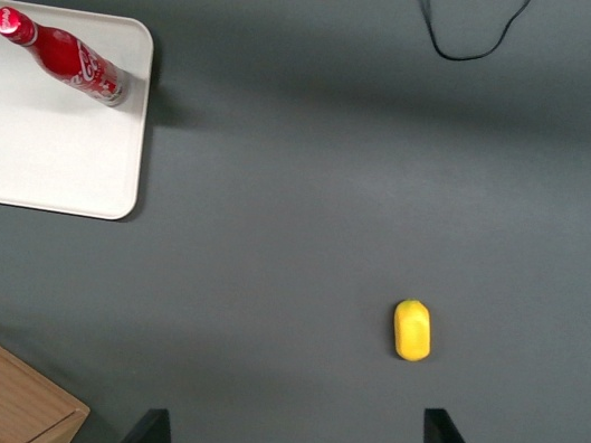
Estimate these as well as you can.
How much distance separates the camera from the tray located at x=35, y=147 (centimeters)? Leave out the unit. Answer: 58.8
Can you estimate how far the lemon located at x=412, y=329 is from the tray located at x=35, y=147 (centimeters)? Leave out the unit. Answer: 56.9
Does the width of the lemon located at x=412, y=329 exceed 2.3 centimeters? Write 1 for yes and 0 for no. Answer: 1
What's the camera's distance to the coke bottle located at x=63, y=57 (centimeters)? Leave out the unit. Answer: 44.1
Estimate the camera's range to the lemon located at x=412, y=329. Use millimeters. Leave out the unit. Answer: 551
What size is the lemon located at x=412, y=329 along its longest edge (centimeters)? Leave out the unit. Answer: 8.0
